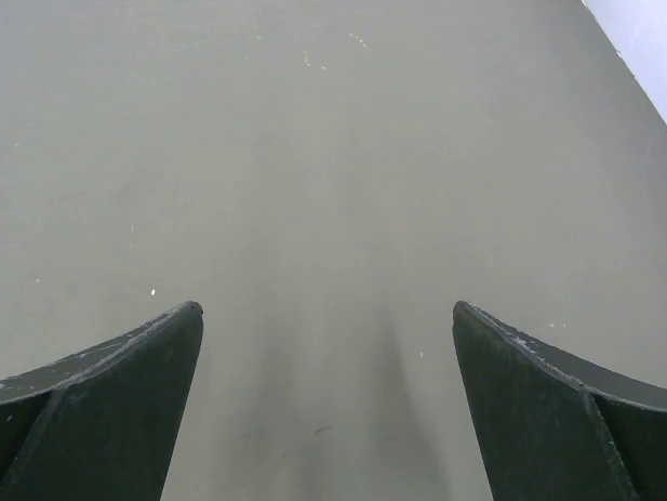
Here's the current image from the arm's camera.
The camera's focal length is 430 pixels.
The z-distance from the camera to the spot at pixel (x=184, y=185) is 0.273 m.
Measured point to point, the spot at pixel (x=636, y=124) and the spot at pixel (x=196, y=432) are 0.350 m apart.
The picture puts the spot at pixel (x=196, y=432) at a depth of 0.198 m.
